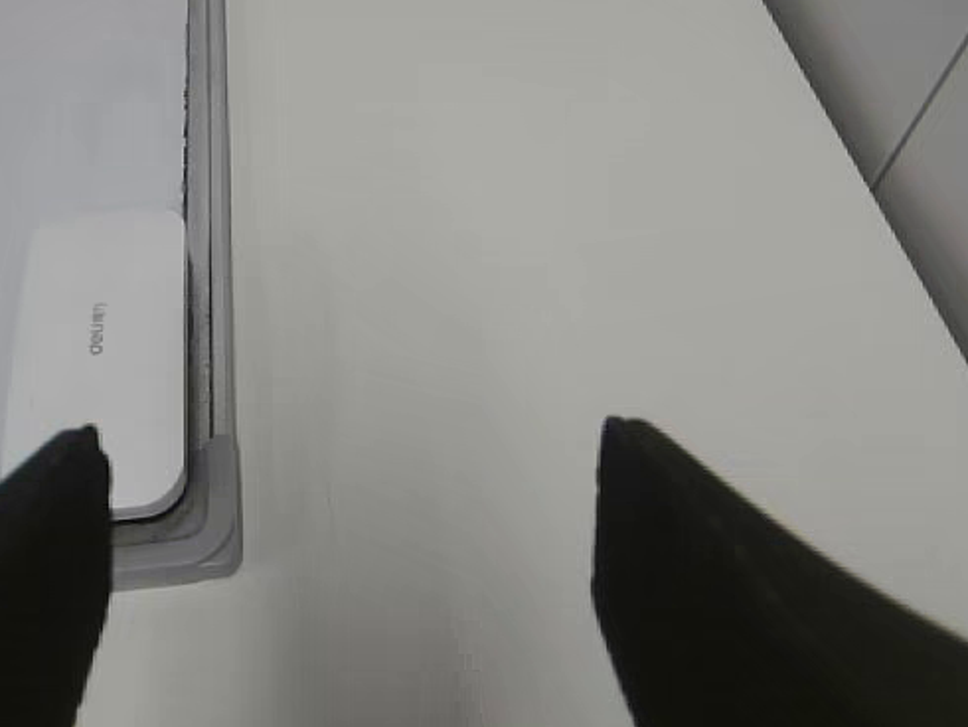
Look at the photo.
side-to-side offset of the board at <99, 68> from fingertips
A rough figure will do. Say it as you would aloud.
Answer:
Twelve centimetres left.
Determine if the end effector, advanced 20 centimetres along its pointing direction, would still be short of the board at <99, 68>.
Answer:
Yes.
